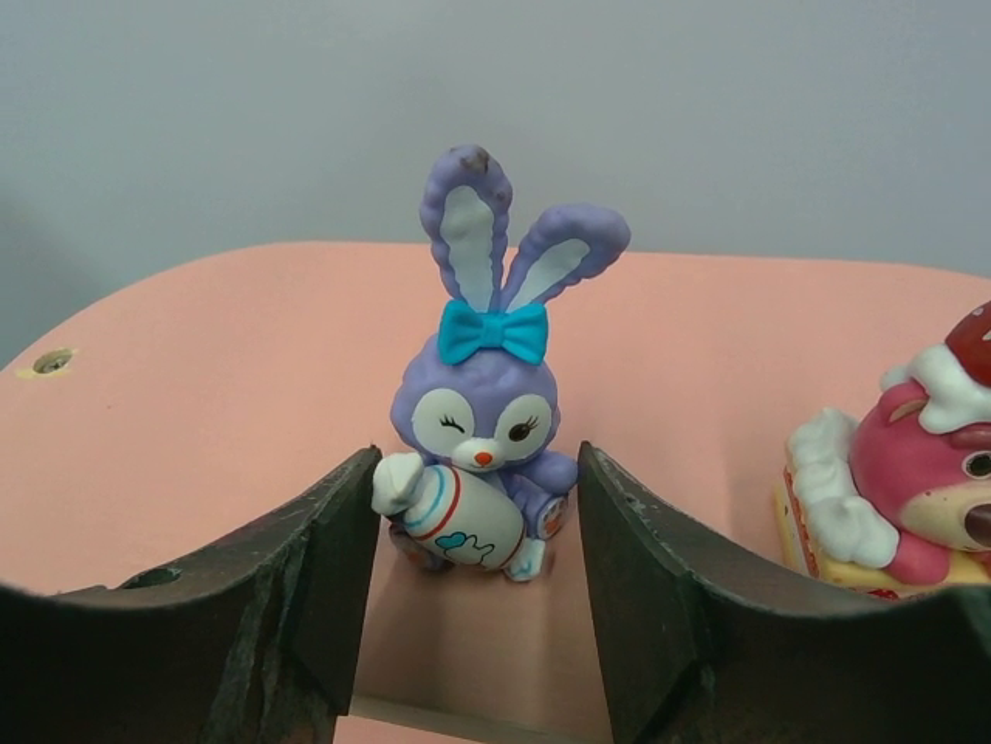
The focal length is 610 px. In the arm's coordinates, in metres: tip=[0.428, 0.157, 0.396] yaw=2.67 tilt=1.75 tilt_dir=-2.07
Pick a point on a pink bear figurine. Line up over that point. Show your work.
Pink bear figurine: at (892, 487)
Spot straight below the gripper: (480, 459)
Gap right in the picture ≈ 0.077 m
Gap up in the picture ≈ -0.032 m
Picture right, in the arm's axes = (cos(yaw), sin(yaw)) = (cos(2.67), sin(2.67)) = (-0.891, 0.454)
Picture up, in the arm's axes = (-sin(yaw), cos(yaw)) = (-0.454, -0.891)
Move = gap right · picture right + gap up · picture up = 0.077 · (-0.891, 0.454) + (-0.032) · (-0.454, -0.891) = (-0.054, 0.063) m
Target = tip + move = (0.428, 0.157) + (-0.054, 0.063) = (0.374, 0.220) m
Distance to move = √((-0.054)² + 0.063²) = 0.083 m
Lined up before moving (within 0.02 m)? 0.083 ≥ 0.02, so no
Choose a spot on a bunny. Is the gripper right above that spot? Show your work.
Bunny: at (476, 414)
Spot straight below the gripper: (480, 459)
Gap right in the picture ≈ 0.002 m
Gap up in the picture ≈ -0.013 m (measured parallel to the ground, though from here the point appears above the landing spot)
Picture right, in the arm's axes = (cos(yaw), sin(yaw)) = (cos(2.67), sin(2.67)) = (-0.891, 0.454)
Picture up, in the arm's axes = (-sin(yaw), cos(yaw)) = (-0.454, -0.891)
Move = gap right · picture right + gap up · picture up = 0.002 · (-0.891, 0.454) + (-0.013) · (-0.454, -0.891) = (0.004, 0.012) m
Target = tip + move = (0.428, 0.157) + (0.004, 0.012) = (0.432, 0.169) m
Distance to move = √(0.004² + 0.012²) = 0.013 m
Lined up (within 0.02 m)? 0.013 < 0.02, so yes
